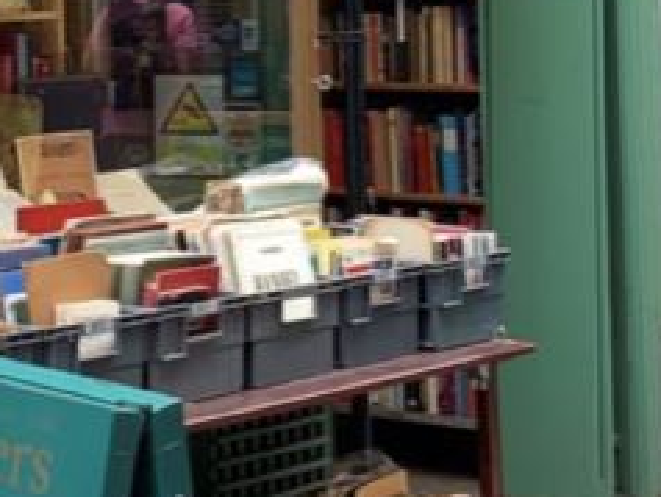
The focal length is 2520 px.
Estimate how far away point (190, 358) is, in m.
5.887
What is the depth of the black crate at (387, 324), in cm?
641.0
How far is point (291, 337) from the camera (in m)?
6.125
